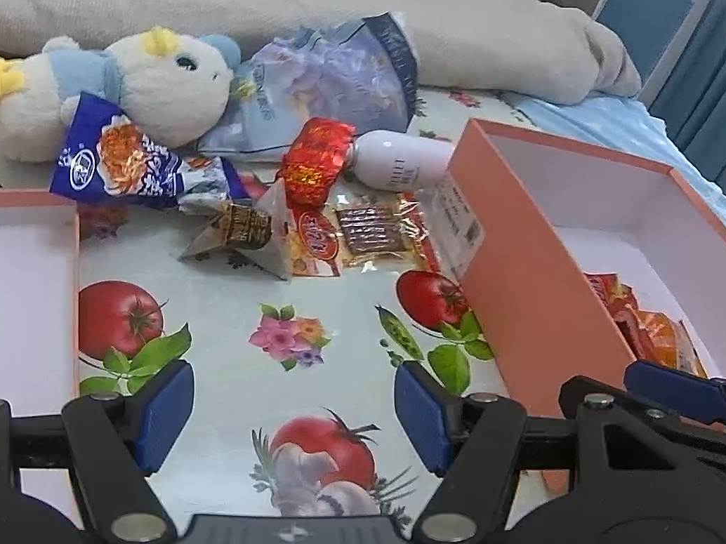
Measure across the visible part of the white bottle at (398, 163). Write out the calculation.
Physical span ≈ 5.9 cm
Edge pixels: (395, 192), (403, 133)
Apparent span = √((403 - 395)² + (192 - 133)²) = 60 px
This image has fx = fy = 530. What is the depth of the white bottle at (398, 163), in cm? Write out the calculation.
Depth = focal length × physical span / apparent span = 530 × 5.9 / 60 = 52.1 cm
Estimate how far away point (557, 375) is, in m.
0.332
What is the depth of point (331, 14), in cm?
64.7
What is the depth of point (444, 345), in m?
0.410
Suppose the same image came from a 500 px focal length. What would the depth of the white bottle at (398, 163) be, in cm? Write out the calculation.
Depth = focal length × physical span / apparent span = 500 × 5.9 / 60 = 49.2 cm
